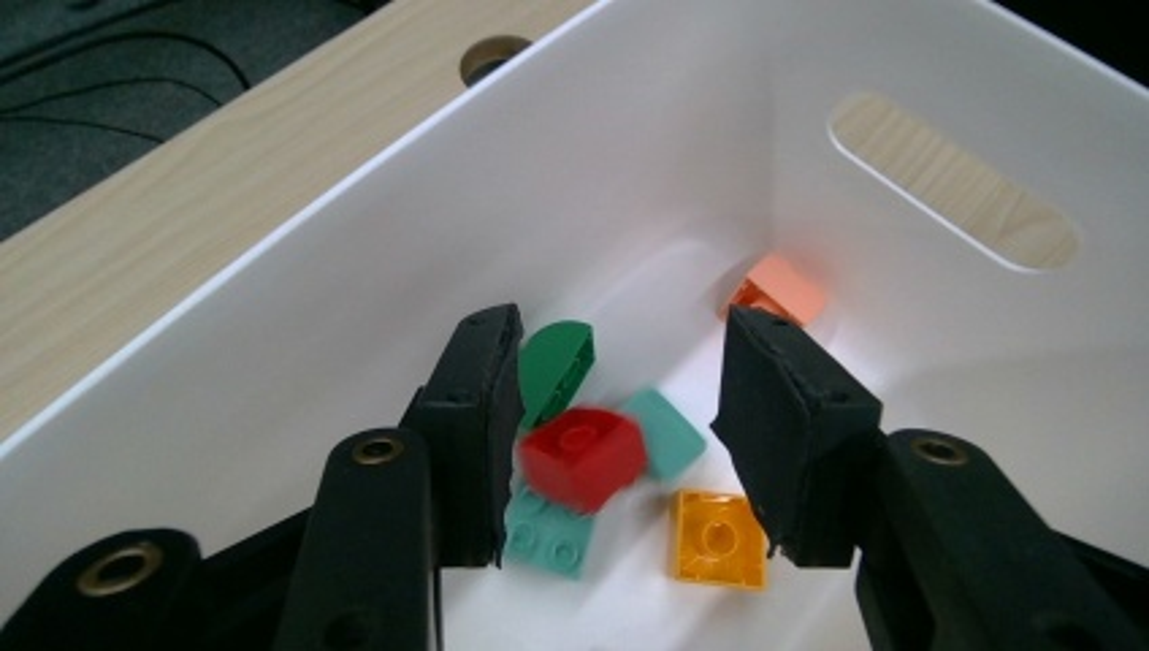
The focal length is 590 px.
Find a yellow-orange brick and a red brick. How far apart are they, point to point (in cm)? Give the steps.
Yellow-orange brick: at (719, 538), depth ~ 21.1 cm
Red brick: at (583, 454), depth ~ 19.6 cm
Difference across the image ~ 5.9 cm
Depth difference = 21.1 - 19.6 = 1.5 cm
Distance = sqrt(difference across the image**2 + depth difference**2) = sqrt(5.9**2 + 1.5**2) = 6.1 cm
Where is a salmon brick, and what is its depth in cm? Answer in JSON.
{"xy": [784, 288], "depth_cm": 24.2}
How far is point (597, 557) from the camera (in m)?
0.23
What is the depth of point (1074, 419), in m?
0.18
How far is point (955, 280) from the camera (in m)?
0.21
